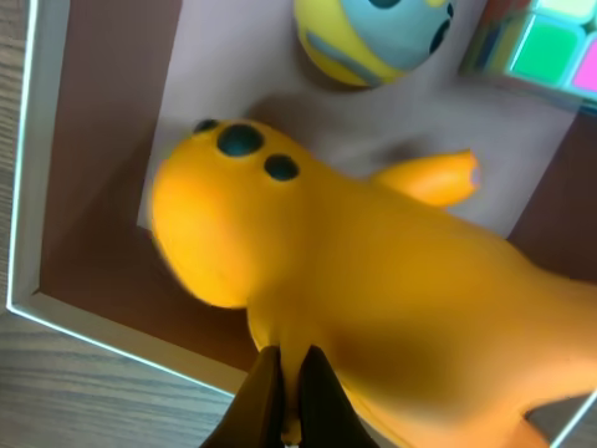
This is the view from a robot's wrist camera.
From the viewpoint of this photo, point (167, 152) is 20.9 cm away.
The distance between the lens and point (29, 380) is 27.4 cm.
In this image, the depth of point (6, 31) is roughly 19.9 cm.
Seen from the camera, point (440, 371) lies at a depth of 9.9 cm.
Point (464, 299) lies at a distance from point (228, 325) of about 10.0 cm.
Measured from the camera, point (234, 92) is 19.5 cm away.
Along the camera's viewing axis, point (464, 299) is 10.4 cm out.
